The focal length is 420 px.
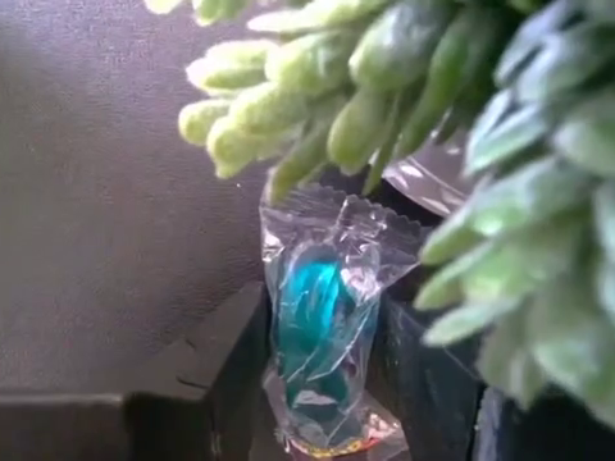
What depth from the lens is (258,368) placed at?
91 millimetres

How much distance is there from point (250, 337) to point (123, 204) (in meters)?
0.05

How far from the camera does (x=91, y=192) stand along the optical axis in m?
0.10

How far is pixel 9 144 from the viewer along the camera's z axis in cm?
10.3

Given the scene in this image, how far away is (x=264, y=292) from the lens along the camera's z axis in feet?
0.32

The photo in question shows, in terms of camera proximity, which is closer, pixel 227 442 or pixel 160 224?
pixel 227 442

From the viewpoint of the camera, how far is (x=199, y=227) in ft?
0.34

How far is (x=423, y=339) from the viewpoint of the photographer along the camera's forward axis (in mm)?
79

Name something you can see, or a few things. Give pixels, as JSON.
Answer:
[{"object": "clear-wrapped blue candy", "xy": [319, 320]}]

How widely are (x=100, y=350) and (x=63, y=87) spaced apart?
6.8cm

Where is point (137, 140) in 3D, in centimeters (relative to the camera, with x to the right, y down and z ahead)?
(-4.3, -2.3, 10.4)

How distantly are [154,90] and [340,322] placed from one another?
74 mm

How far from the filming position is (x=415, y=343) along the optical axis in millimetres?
81

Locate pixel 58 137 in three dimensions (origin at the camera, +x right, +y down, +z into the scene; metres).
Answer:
(-0.064, -0.024, 0.103)

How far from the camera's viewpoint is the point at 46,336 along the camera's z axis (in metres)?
0.10

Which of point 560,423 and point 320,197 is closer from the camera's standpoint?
point 560,423

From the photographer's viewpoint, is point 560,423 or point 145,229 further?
point 145,229
